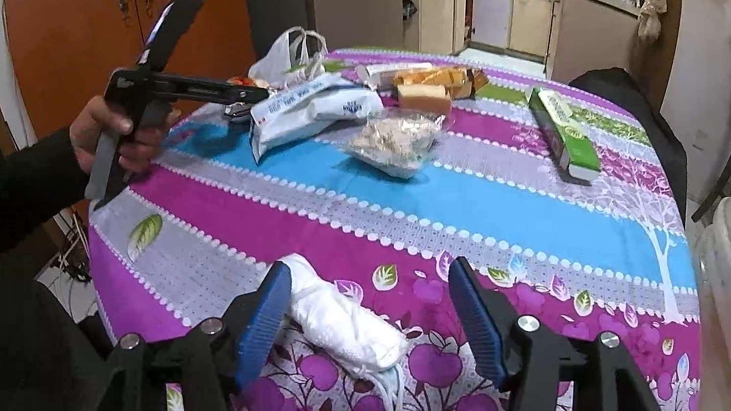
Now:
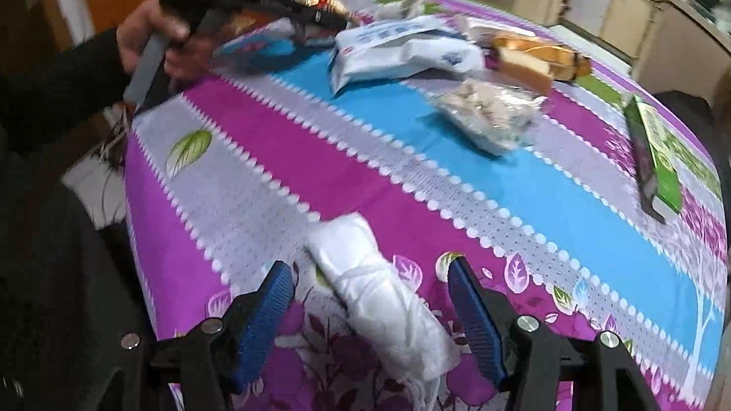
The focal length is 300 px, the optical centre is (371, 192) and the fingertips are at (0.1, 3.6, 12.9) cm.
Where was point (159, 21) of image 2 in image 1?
[106, 118]
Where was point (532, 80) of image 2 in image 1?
[431, 105]
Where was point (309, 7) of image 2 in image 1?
[231, 88]
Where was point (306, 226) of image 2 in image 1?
[256, 274]
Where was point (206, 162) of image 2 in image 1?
[161, 241]
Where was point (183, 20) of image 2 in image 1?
[128, 116]
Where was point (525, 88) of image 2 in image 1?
[424, 114]
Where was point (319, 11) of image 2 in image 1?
[243, 90]
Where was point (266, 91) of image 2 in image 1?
[201, 172]
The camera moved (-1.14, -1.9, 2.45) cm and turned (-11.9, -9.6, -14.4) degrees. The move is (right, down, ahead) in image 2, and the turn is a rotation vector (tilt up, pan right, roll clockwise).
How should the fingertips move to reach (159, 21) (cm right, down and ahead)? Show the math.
Match in image 1: (106, 118)
Lens distortion: too large to triangulate
Estimated depth ≈ 16.5 cm
Right of the camera ≈ -17.0 cm
Down from the camera ≈ -13.7 cm
Offset = (right, down, depth) − fingertips = (-17.0, -13.7, 16.5) − (0.1, 3.6, 12.9) = (-17.1, -17.3, 3.6) cm
Between the fingers? no
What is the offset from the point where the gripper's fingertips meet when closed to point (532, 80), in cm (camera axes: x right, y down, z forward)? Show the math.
Match in image 1: (431, 105)
Lens distortion: too large to triangulate
Estimated depth ≈ 22.5 cm
Right of the camera ≈ 14.4 cm
Down from the camera ≈ -9.9 cm
Offset = (right, down, depth) − fingertips = (14.4, -9.9, 22.5) − (0.1, 3.6, 12.9) = (14.3, -13.5, 9.6) cm
Between the fingers? no
